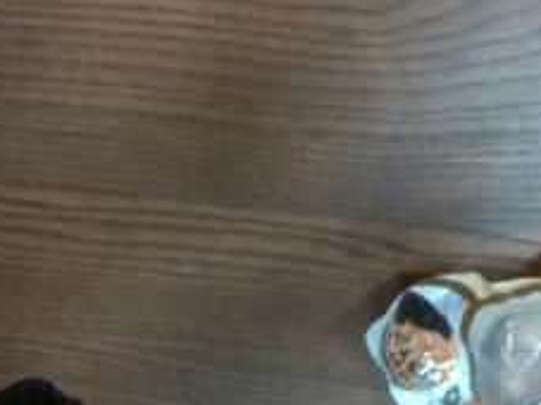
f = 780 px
Tell me how far into the scene point [34, 370] sits, measured from the camera. Roughly is fine. Tell me briefly.
Point [34, 370] sits about 0.40 meters away.
Length of the straight line joining point [275, 315] and point [349, 349]? Roughly is fine. Tell me briefly.
They're about 0.04 meters apart.
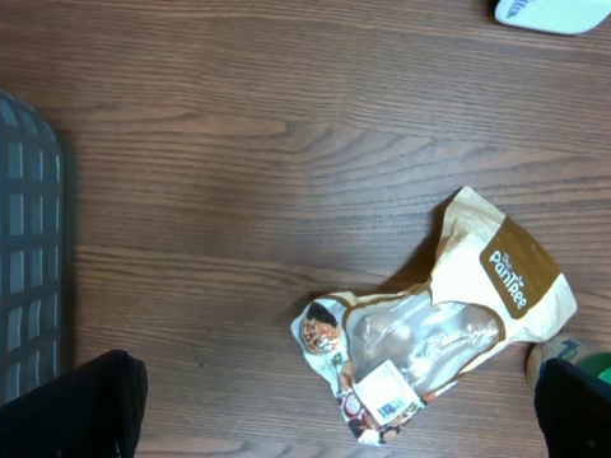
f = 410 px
Tell me how far into the scene point [186, 265] sits, measured from the camera. Roughly is fine. Tell me briefly.
Point [186, 265] sits about 0.37 meters away.
Length of the straight line joining point [423, 321] and point [61, 75]? Roughly is fine. Tell me briefly.
They're about 0.36 meters apart.
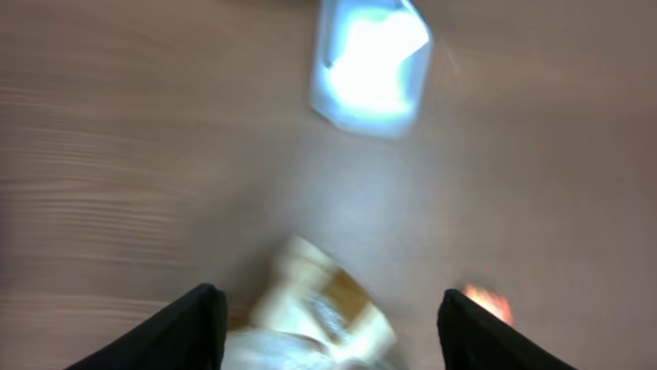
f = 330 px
Tell me how far into the scene point [482, 44] sits, measured from the camera. Roughly is fine. Tell me briefly.
Point [482, 44] sits about 0.45 meters away.
Length of the straight line joining point [570, 132] and point [493, 182]? Roughly is fine. Tell me briefly.
They're about 0.14 meters apart.
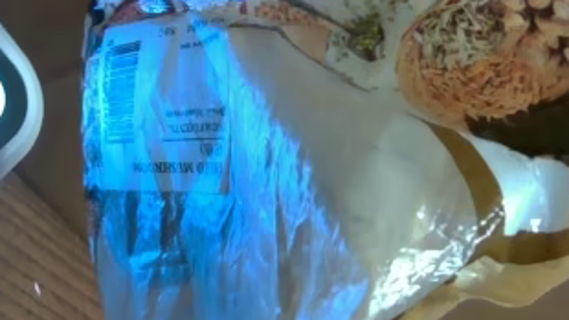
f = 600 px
Tell me how far into the scene point [72, 223] sits, measured from the camera. Roughly is fine. Tell me briefly.
Point [72, 223] sits about 0.30 meters away.
Length of the straight line joining point [46, 63] and point [11, 45]? Roughly is fine. Tell me briefly.
They're about 0.07 meters apart.
